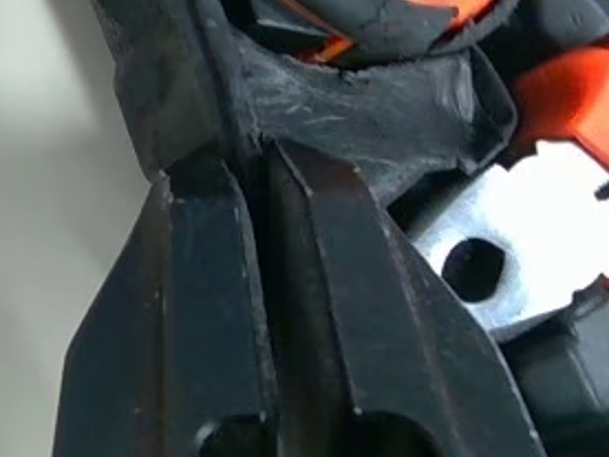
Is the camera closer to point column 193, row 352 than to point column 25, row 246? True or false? True
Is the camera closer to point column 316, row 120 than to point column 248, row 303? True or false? False
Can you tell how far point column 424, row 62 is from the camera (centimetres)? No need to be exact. 11 centimetres
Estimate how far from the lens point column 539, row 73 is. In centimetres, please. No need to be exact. 12 centimetres
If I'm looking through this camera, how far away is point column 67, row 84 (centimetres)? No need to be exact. 12 centimetres
